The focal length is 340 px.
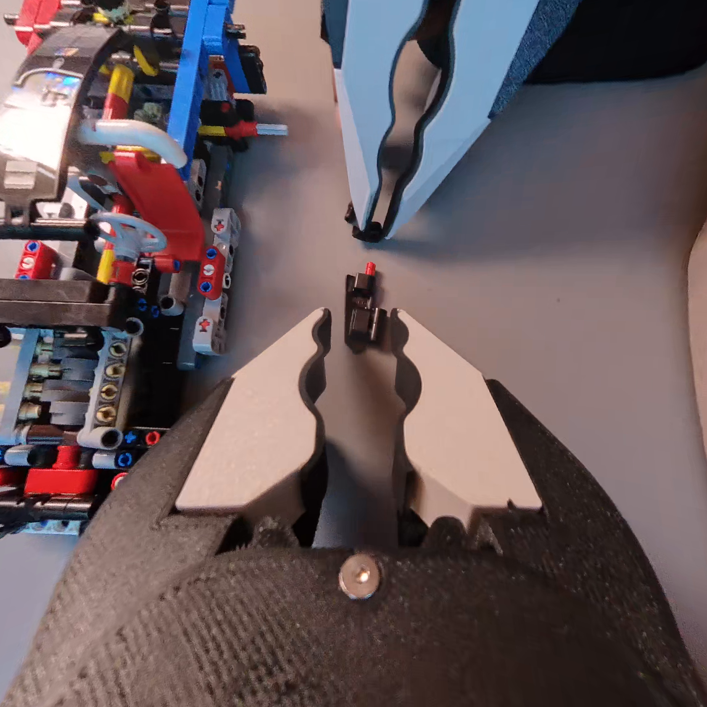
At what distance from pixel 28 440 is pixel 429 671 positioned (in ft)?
0.498

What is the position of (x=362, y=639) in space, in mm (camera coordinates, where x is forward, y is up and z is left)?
(45, -37, -1)

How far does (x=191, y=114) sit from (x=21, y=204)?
7.2 centimetres

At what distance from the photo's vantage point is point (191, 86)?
0.139 meters

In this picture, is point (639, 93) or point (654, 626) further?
point (639, 93)

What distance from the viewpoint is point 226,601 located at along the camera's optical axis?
4.9cm

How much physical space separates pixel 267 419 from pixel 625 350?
17.4cm

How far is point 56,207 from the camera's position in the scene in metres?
0.166

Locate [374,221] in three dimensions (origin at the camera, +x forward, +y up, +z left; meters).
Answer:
(0.178, 0.071, -0.011)

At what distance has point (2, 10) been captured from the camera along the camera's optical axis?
210 mm

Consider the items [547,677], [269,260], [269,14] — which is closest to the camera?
[547,677]

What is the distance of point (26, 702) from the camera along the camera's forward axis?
0.145 ft

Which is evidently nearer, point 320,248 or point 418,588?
point 418,588

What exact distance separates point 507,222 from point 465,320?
6.1cm

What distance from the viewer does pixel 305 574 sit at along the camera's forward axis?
51 mm

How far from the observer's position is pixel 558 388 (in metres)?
0.159

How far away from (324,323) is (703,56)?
0.901 ft

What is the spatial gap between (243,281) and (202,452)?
11.6 cm

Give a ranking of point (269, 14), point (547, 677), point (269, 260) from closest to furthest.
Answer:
point (547, 677), point (269, 260), point (269, 14)

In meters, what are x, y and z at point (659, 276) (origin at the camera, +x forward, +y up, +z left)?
(0.169, 0.040, -0.157)

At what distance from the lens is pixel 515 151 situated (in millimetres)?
185

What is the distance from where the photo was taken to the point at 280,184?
0.600 ft
